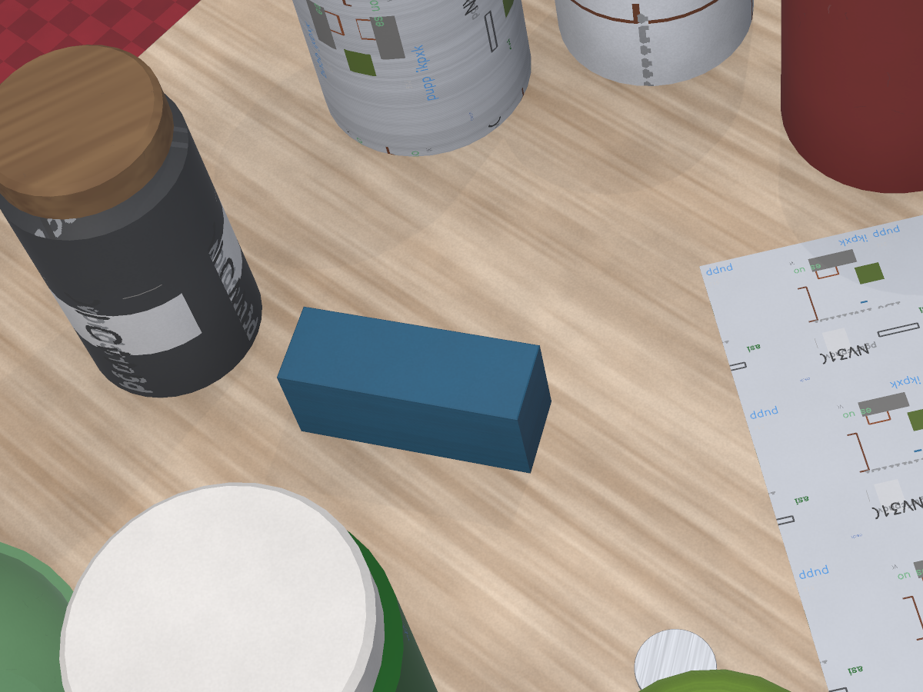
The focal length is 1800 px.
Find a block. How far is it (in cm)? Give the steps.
Position in the image: (417, 388)
Edges: (282, 362), (548, 411)
Size in the image = sqrt((548 - 282)^2 + (411 - 362)^2) = 270 px
Physical size ≈ 8.5 cm
Depth = focal length * physical size / size in the image = 1800 * 8.5 / 270 = 56.7 cm
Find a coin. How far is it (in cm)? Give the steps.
Position in the image: (671, 656)
Edges: (635, 664), (707, 645)
Size in the image = sqrt((707 - 635)^2 + (664 - 645)^2) = 74 px
Physical size ≈ 2.2 cm
Depth = focal length * physical size / size in the image = 1800 * 2.2 / 74 = 53.5 cm
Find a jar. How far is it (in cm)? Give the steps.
Position in the image: (124, 221)
Edges: (32, 261), (211, 182)
Size in the image = sqrt((211 - 32)^2 + (261 - 182)^2) = 196 px
Physical size ≈ 5.8 cm
Depth = focal length * physical size / size in the image = 1800 * 5.8 / 196 = 53.3 cm
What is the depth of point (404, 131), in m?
0.62
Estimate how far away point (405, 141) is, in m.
0.62
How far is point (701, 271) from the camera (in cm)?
59.5
